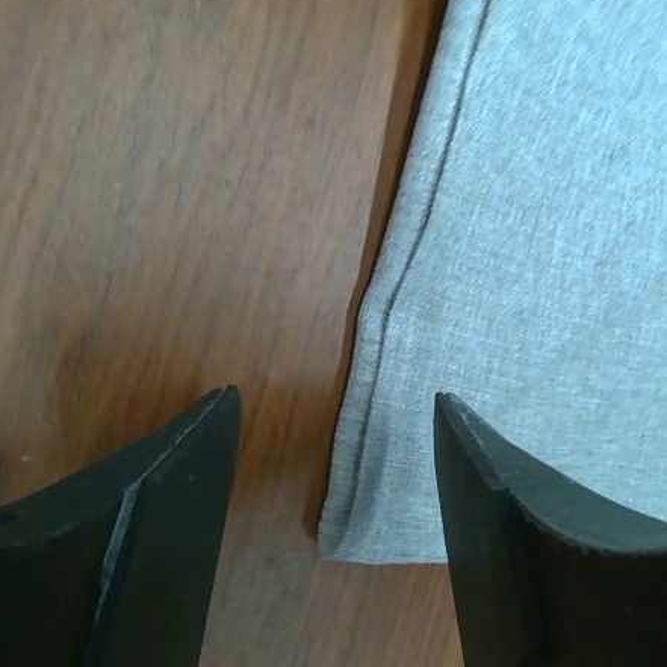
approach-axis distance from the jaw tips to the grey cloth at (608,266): 68 millimetres
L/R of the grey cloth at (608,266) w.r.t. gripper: Right
